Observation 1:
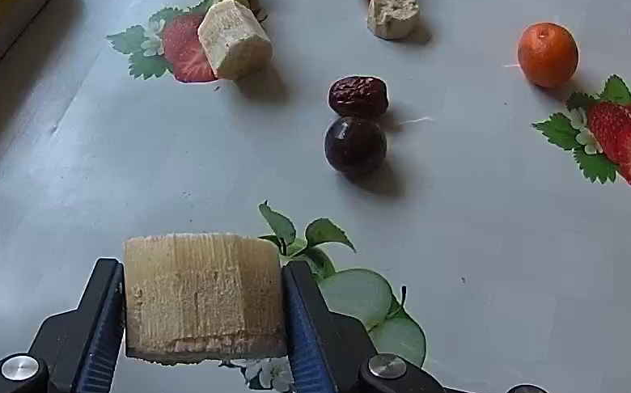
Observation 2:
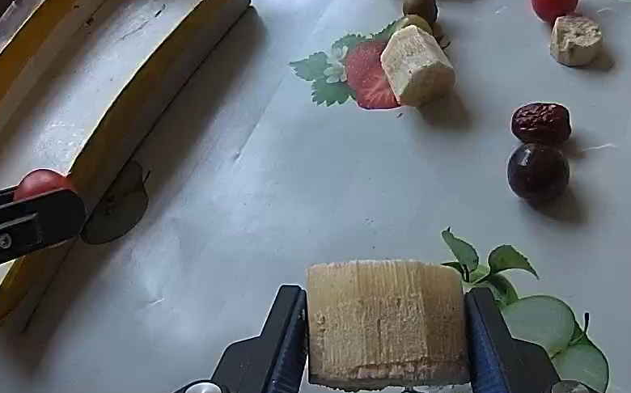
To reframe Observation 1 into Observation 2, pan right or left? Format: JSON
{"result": "left"}
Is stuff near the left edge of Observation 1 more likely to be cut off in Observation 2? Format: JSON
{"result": "no"}
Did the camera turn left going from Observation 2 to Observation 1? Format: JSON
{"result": "no"}
